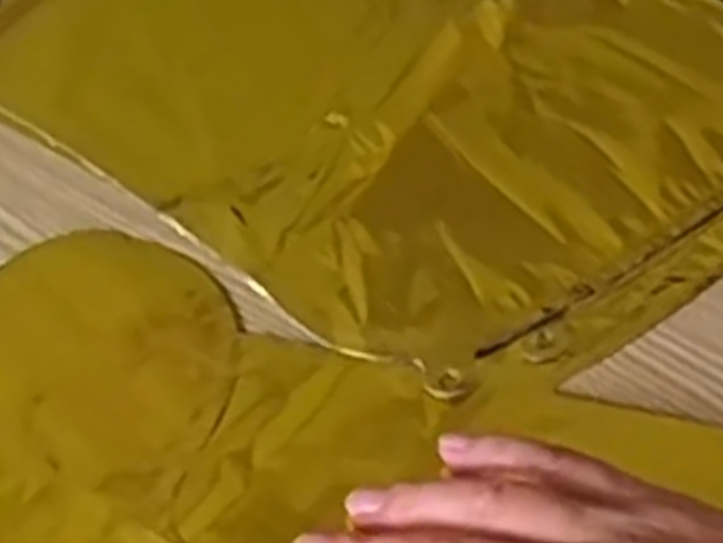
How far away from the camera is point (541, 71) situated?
0.440 meters

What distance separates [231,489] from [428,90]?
6.21 inches

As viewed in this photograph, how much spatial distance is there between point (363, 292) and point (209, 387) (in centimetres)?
5.6

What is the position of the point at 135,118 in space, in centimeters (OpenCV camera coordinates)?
(-8.0, -5.4, 43.6)

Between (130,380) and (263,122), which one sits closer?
(130,380)

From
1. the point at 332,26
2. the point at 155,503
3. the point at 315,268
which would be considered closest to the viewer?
the point at 155,503

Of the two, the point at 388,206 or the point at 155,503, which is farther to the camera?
the point at 388,206

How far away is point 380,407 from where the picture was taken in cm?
37.0

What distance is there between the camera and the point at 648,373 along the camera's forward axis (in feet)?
1.238

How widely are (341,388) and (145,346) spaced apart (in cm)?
6.3

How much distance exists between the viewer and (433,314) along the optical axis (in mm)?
384

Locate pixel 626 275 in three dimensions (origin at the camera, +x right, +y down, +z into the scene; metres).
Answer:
(0.085, 0.001, 0.396)

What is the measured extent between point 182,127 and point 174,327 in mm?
82

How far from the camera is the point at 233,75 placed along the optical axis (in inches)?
17.36

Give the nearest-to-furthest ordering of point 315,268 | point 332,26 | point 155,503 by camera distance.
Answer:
point 155,503 → point 315,268 → point 332,26

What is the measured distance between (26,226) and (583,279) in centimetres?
18.6

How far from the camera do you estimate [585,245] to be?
400 mm

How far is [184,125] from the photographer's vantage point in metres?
0.432

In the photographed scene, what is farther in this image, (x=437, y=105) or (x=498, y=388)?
(x=437, y=105)

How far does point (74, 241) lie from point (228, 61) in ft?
0.295

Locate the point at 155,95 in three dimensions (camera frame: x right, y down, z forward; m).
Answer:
(-0.074, -0.063, 0.441)

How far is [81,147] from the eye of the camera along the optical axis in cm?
43.2

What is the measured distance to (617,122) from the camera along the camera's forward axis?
42.8 cm
